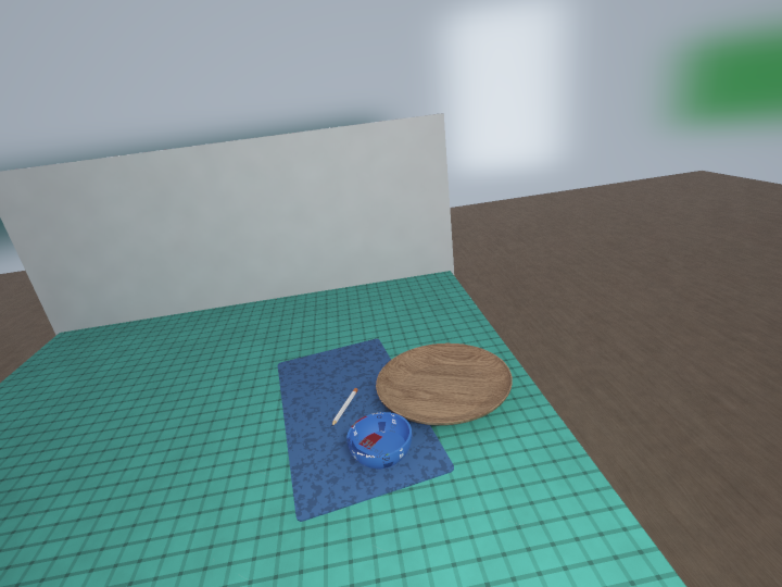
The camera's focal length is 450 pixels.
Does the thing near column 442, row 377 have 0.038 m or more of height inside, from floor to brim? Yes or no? No
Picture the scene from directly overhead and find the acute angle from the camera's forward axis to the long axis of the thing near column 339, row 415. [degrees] Roughly 22°
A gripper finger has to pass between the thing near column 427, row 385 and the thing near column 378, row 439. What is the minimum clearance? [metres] Roughly 0.008 m
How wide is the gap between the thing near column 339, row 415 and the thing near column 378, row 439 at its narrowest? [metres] Roughly 0.059 m
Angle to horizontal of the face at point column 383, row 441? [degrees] Roughly 0°
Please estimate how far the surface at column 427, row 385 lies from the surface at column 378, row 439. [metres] Roughly 0.160 m
